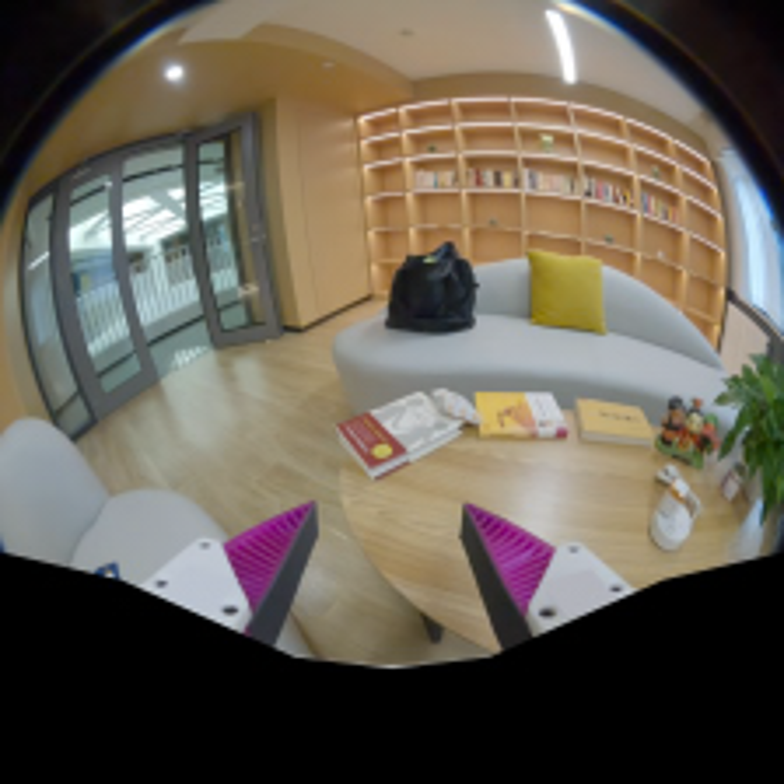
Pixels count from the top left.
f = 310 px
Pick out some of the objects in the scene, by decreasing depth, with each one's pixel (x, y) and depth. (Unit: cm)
- yellow pillow: [565, 288]; 120.7 cm
- black bag: [435, 292]; 112.6 cm
- gray sofa: [649, 355]; 98.4 cm
- yellow book: [502, 414]; 63.7 cm
- yellow book: [596, 418]; 58.3 cm
- red and white book: [386, 439]; 57.7 cm

